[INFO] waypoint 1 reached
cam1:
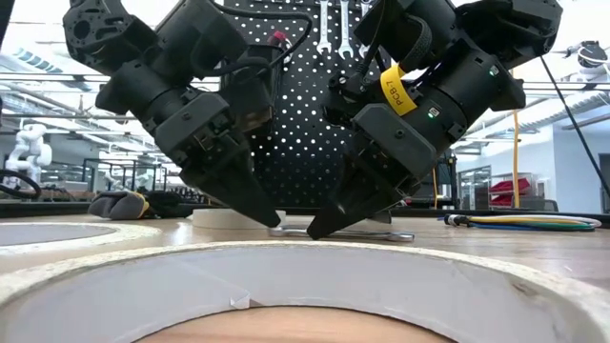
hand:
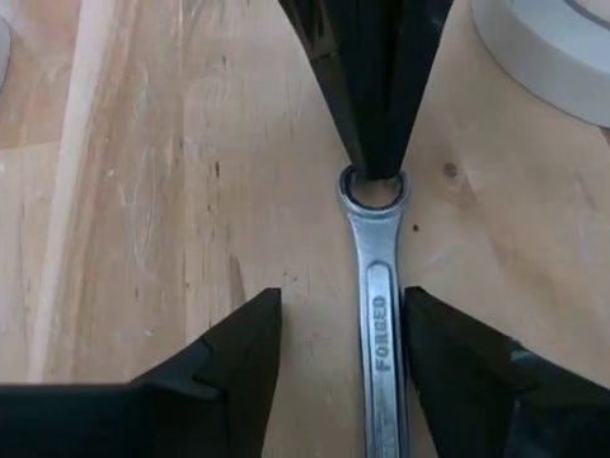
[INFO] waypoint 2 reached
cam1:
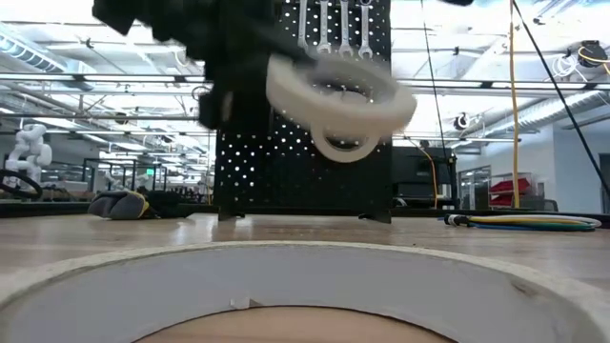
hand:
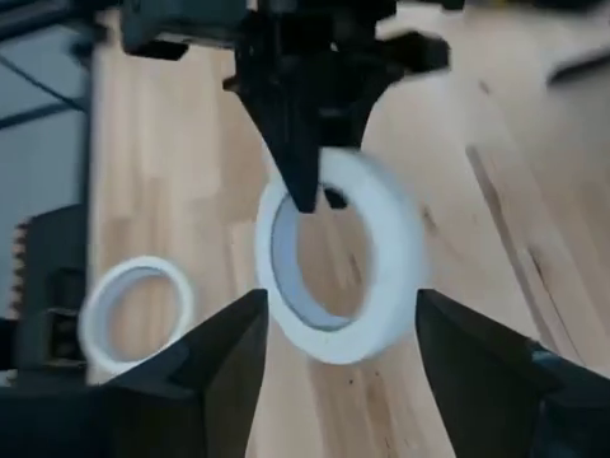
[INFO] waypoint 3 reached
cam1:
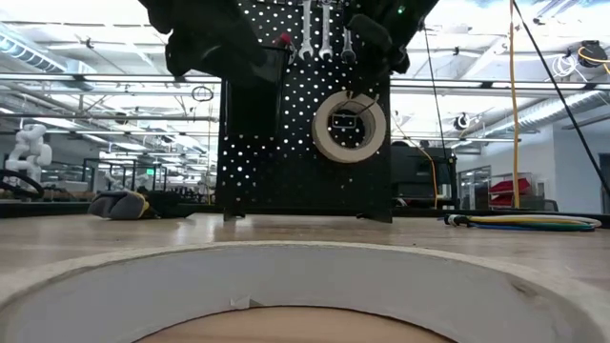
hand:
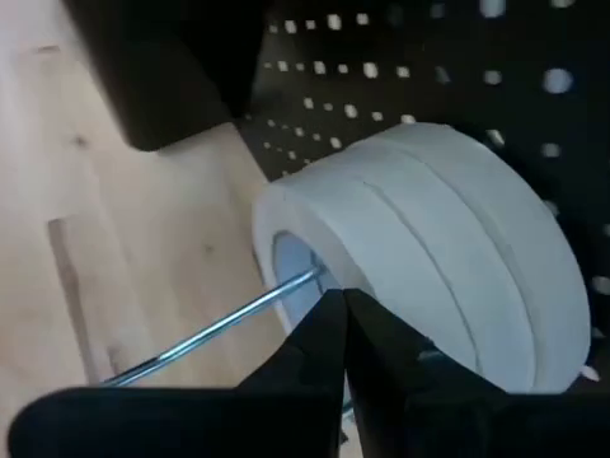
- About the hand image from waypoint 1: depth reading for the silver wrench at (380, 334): 8.1cm
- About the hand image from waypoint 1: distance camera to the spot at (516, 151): 10.0cm
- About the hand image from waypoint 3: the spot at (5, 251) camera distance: 28.3cm
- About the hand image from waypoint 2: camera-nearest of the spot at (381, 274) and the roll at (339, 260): the spot at (381, 274)
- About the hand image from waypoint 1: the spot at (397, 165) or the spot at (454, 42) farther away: the spot at (454, 42)
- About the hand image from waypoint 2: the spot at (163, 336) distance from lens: 35.3cm
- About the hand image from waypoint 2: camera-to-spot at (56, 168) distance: 155.7cm
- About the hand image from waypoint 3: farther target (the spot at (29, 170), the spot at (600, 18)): the spot at (29, 170)
